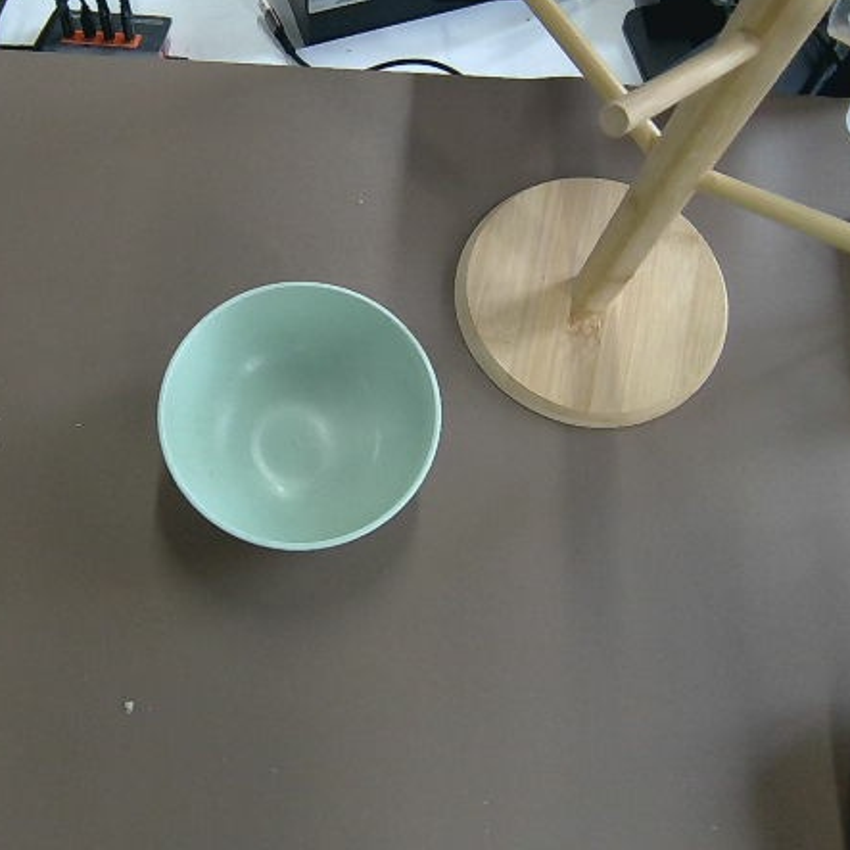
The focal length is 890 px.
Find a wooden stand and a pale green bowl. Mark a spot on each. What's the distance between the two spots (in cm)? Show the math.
Wooden stand: pixel (590, 288), depth ≈ 46.5 cm
Pale green bowl: pixel (300, 413), depth ≈ 46.5 cm
Gap across the image ≈ 16.5 cm
Depth gap = 46.5 - 46.5 = 0.0 cm
Total distance = √(gap across the image² + depth gap²) = √(16.5² + 0.0²) = 16.5 cm
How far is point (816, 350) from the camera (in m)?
0.49
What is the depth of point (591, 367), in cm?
47.5
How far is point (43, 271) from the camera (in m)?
0.51
